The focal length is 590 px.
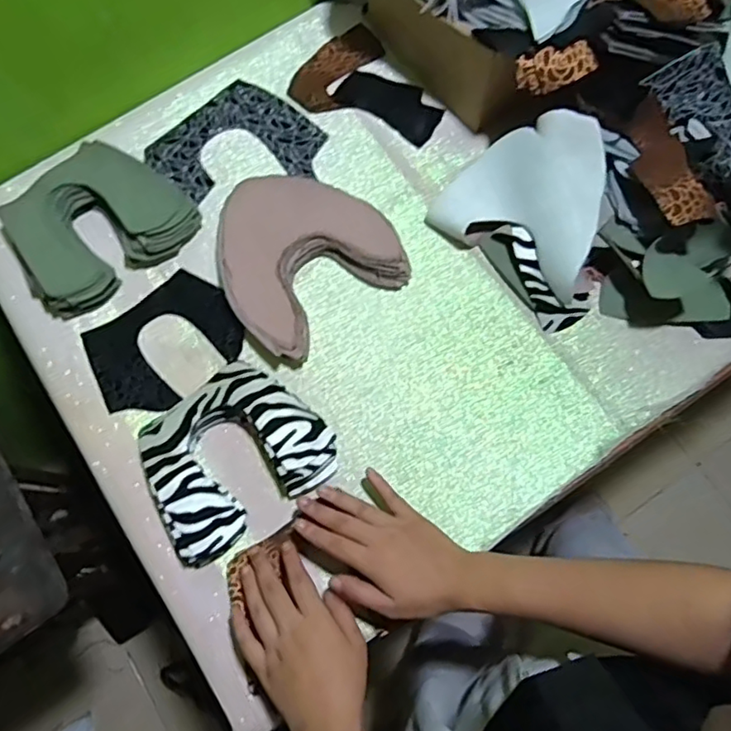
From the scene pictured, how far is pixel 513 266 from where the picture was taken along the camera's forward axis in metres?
0.58

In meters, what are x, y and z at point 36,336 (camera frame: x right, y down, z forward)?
(-0.323, -0.028, 0.583)

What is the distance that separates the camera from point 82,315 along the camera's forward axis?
595mm

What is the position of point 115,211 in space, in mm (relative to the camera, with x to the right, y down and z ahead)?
(-251, -155, 595)

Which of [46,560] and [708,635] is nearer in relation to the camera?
[708,635]

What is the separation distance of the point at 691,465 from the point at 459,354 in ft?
3.06

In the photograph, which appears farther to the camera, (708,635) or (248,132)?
(248,132)

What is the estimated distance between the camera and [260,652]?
45.8cm

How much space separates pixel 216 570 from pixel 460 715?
9.79 inches

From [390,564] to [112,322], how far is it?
36.4cm

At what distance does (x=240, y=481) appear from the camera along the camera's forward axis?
56.0 centimetres

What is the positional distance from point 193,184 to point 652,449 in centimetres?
111.5

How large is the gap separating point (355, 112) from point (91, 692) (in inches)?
46.13

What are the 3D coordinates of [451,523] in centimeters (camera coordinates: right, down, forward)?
(8.0, 14.6, 54.1)

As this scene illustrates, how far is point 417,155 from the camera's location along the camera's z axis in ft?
2.08

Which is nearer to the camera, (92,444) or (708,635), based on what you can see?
(708,635)

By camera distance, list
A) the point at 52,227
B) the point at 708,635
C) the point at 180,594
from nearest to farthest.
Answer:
the point at 708,635 < the point at 180,594 < the point at 52,227

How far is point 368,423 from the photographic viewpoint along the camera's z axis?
56.7 centimetres

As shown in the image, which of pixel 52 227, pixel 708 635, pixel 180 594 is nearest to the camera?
pixel 708 635

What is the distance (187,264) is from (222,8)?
26.5 centimetres

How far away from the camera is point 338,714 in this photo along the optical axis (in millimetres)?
417

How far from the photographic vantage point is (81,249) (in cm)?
60.5

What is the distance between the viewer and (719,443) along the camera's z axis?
1243 mm
